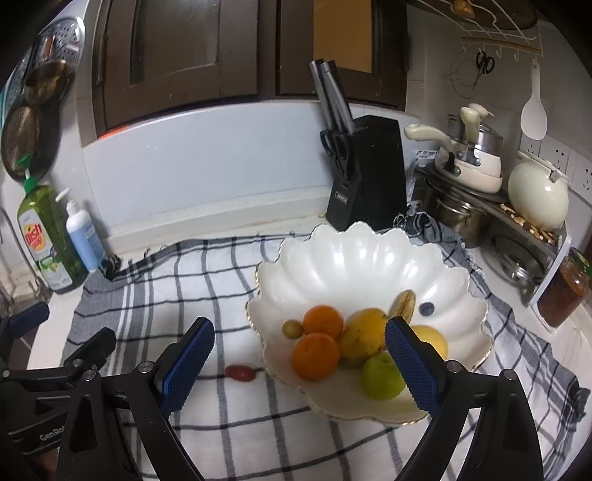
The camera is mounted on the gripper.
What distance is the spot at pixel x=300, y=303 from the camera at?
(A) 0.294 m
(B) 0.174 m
(A) 0.294 m
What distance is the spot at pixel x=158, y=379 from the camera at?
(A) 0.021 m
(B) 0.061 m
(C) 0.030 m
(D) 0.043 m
(B) 0.061 m
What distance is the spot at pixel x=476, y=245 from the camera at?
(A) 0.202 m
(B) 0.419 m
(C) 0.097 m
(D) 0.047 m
(B) 0.419 m
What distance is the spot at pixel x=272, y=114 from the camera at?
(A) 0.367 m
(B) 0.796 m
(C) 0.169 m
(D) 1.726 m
(A) 0.367 m
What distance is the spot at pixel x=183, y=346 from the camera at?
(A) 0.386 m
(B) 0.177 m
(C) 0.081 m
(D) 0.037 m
(C) 0.081 m
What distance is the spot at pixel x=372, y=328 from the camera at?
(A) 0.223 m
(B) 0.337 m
(A) 0.223 m
